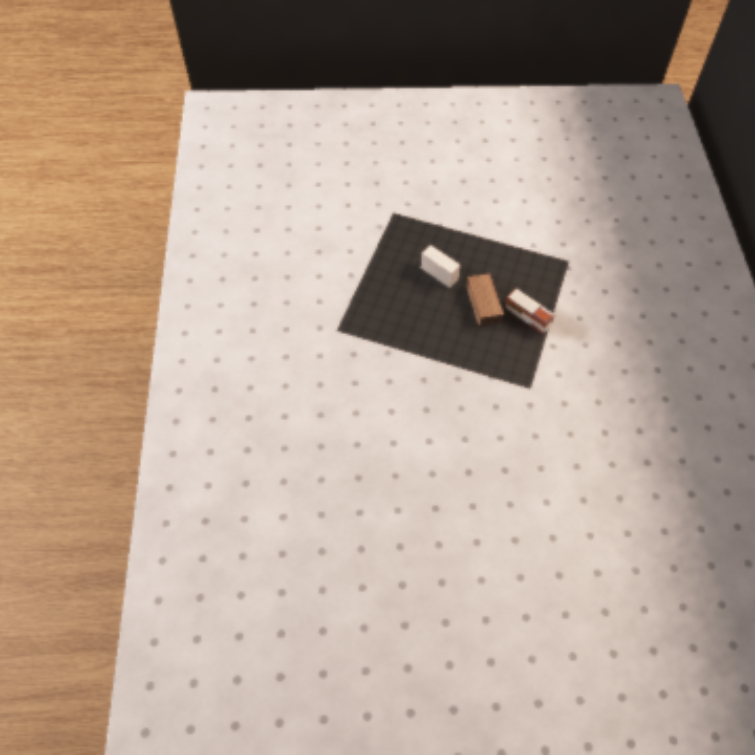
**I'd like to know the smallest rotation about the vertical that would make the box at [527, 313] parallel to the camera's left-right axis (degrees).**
43

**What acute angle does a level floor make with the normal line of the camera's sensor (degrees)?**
58

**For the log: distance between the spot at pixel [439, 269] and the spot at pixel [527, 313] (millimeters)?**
144

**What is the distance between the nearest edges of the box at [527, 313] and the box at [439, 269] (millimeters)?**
83

